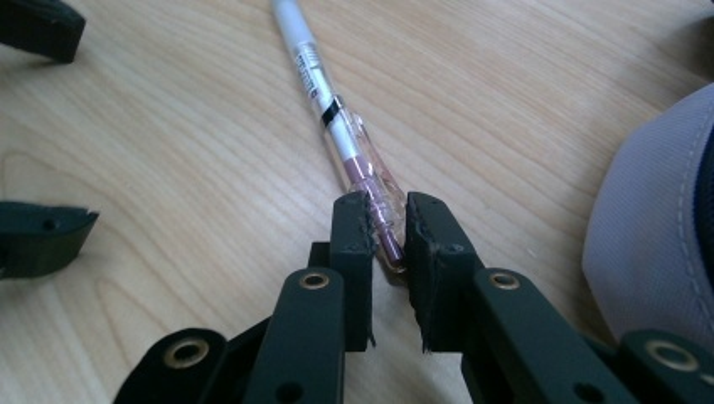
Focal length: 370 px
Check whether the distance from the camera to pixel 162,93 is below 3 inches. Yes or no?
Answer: no
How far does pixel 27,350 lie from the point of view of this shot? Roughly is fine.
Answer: 4 inches
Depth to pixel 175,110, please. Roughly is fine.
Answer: 5 inches
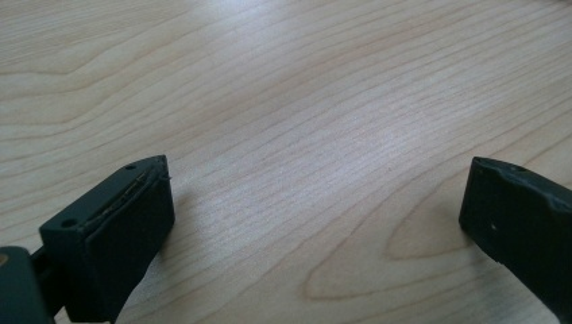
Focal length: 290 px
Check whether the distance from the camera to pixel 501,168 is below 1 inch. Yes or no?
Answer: no
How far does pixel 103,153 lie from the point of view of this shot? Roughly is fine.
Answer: 4 inches
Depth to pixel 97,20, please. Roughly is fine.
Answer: 5 inches
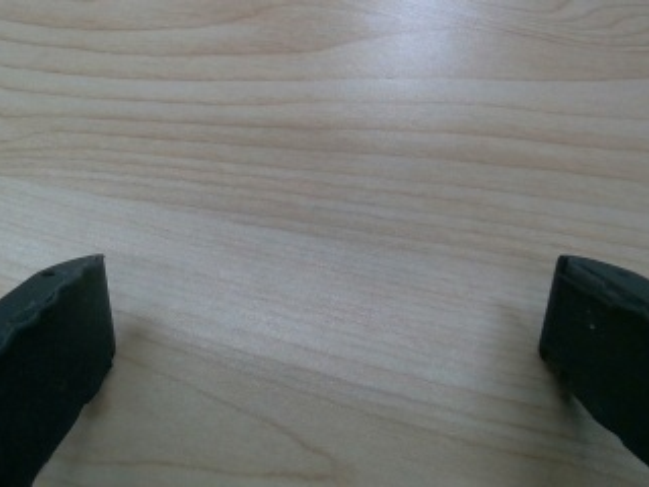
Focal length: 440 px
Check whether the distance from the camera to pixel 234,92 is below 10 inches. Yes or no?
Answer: yes
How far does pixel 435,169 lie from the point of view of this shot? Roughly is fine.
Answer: 5 inches
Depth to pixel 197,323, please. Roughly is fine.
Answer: 4 inches
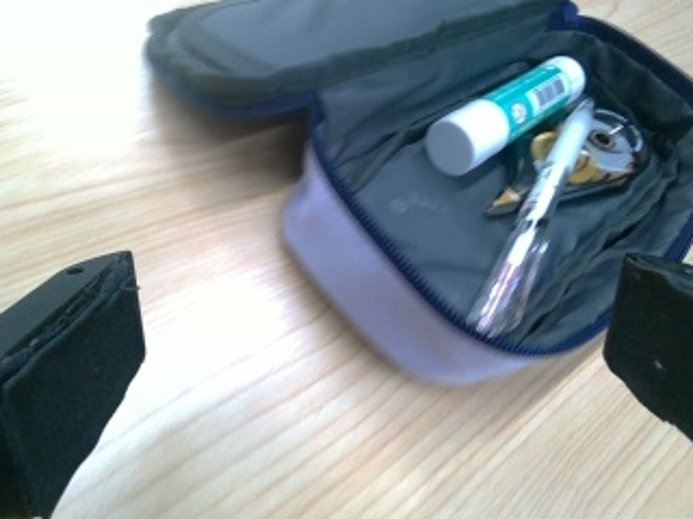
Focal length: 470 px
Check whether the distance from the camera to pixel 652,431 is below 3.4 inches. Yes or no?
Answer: no
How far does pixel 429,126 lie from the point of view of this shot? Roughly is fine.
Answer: 9 inches
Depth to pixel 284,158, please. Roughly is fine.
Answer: 8 inches
